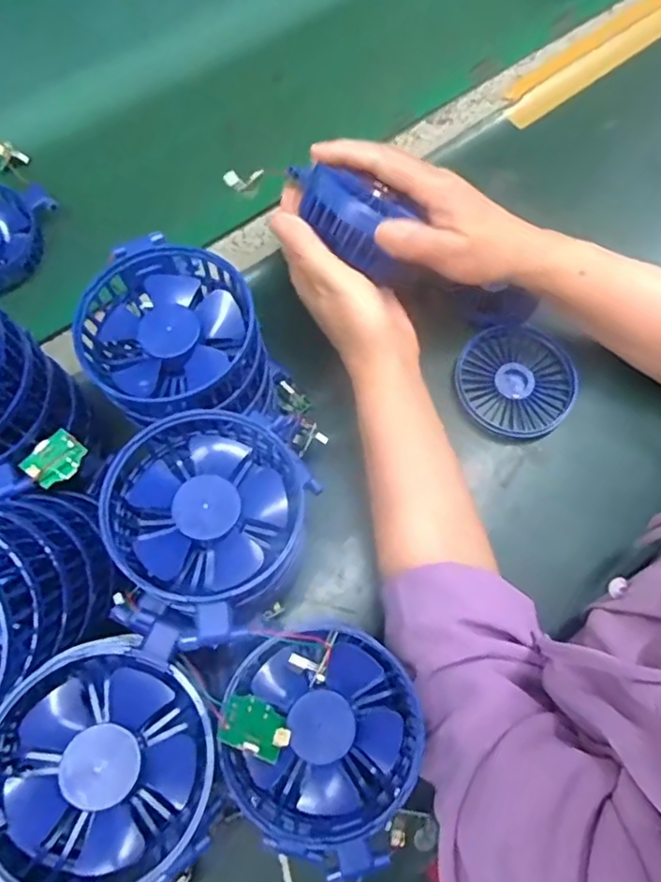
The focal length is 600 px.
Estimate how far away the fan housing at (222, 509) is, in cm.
28.8
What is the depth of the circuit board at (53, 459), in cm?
32.8
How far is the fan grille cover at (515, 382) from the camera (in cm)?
45.5
